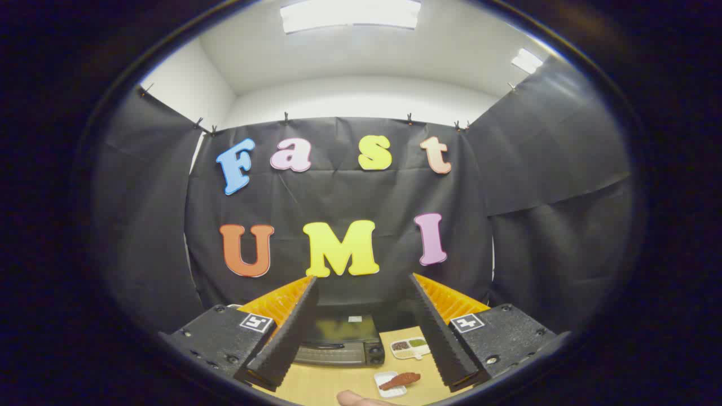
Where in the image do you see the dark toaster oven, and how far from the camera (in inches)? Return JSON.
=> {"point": [340, 341], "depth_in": 16.4}
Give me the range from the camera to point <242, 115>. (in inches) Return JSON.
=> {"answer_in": 41.8}
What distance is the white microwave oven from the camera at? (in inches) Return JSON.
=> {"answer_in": null}
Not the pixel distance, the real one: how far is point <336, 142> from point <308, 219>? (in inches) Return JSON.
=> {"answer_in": 20.8}
